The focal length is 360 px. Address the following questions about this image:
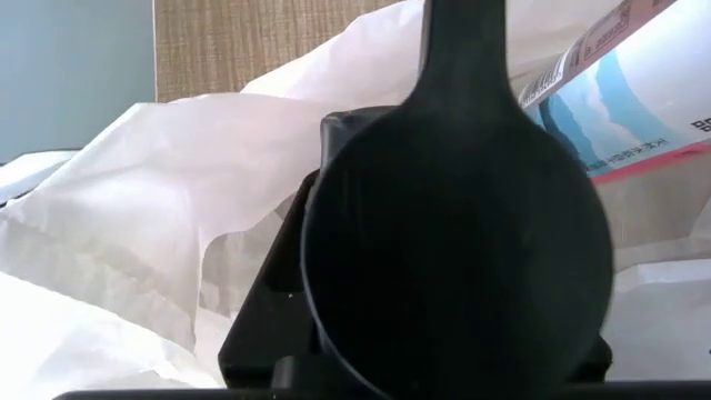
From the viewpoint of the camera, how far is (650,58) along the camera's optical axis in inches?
3.80

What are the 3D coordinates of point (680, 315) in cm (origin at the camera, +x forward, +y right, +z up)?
(12.6, 11.4, -4.1)

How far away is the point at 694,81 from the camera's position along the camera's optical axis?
90 mm

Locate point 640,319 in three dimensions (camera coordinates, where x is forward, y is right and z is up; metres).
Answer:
(0.128, 0.101, -0.043)

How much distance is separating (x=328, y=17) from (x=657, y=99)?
0.161 meters

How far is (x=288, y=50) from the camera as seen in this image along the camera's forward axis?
0.652ft

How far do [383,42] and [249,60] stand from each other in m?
0.092

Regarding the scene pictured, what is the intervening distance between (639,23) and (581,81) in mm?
23

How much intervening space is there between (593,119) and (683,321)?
7.8cm

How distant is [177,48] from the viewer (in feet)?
0.641

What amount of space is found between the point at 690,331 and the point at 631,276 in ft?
0.075

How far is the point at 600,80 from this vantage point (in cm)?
11.2

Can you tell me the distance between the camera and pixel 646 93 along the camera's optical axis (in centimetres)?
10.2

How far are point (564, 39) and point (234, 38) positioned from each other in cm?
16.2

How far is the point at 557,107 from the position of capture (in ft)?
0.427

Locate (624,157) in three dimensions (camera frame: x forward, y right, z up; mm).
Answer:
(121, 91, 14)

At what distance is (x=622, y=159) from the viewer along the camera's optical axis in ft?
0.401

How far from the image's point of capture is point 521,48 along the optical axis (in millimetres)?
151
